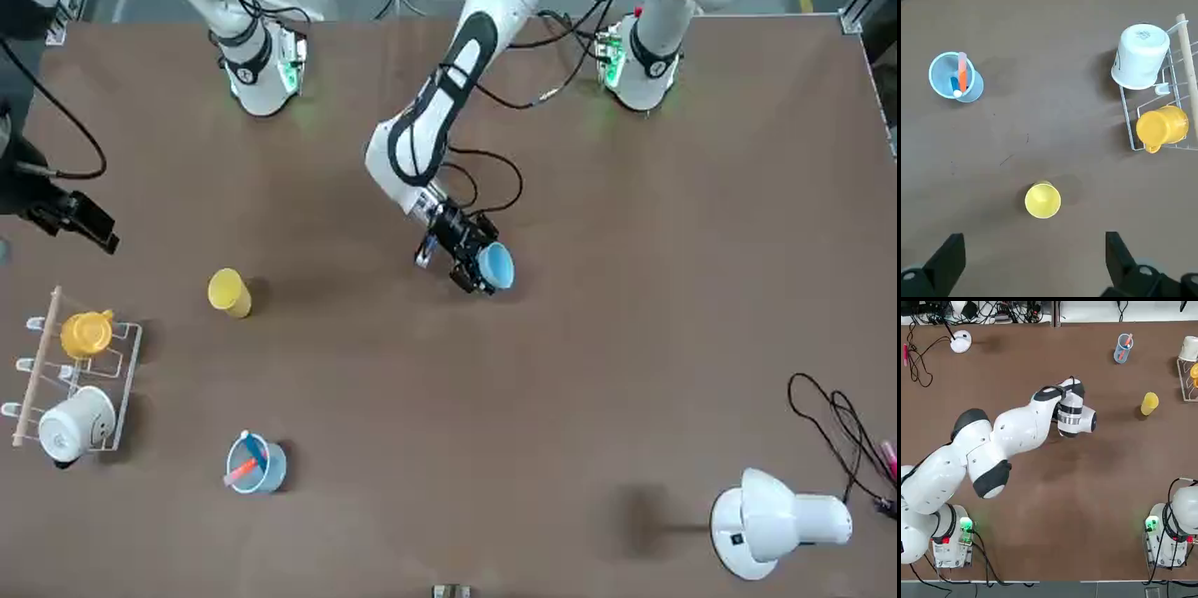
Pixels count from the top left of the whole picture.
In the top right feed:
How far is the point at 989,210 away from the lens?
59.2cm

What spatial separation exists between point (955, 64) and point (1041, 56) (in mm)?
195

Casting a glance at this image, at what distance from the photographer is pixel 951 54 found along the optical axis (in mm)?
464

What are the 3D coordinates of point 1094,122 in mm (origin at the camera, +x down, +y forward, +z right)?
(-64, 580, 108)

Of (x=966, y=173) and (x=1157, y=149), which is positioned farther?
(x=966, y=173)

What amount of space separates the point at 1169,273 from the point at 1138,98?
1.493 feet

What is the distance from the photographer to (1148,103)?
576mm

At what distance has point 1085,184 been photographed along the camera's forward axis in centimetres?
59.1

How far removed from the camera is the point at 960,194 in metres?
0.587

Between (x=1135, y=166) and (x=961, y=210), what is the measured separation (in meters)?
0.445

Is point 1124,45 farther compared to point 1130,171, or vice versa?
point 1130,171

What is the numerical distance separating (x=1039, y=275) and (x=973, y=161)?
332 mm

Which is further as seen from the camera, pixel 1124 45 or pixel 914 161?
pixel 914 161

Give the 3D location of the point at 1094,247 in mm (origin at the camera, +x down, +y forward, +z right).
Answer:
(252, 604, 115)

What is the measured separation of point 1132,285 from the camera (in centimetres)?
8.7

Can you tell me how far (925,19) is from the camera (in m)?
0.555

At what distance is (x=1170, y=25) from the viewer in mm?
566
